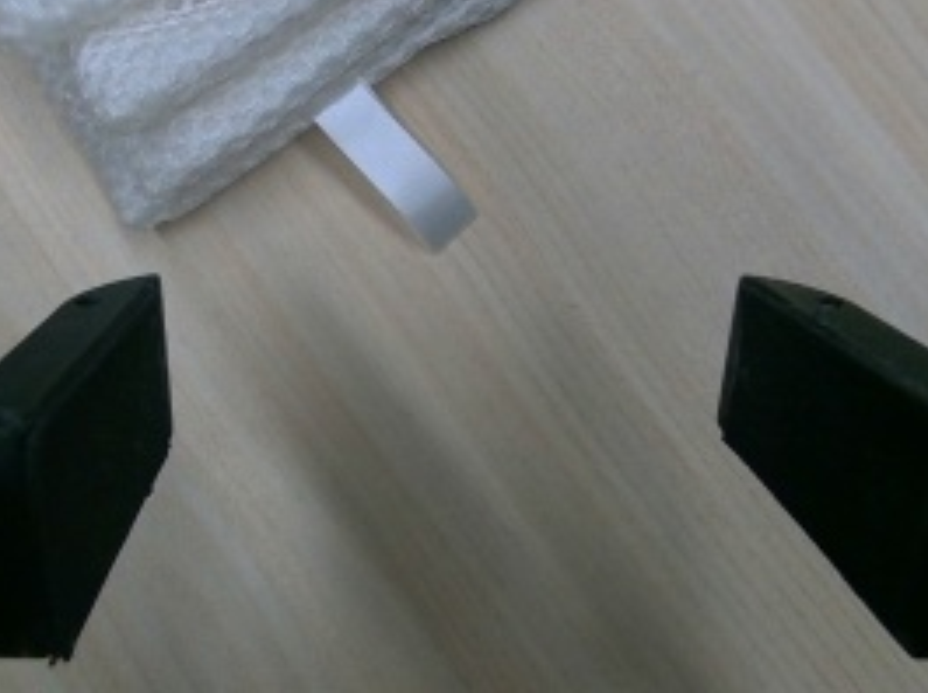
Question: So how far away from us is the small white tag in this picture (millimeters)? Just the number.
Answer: 132

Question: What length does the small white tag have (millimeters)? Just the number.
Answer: 30

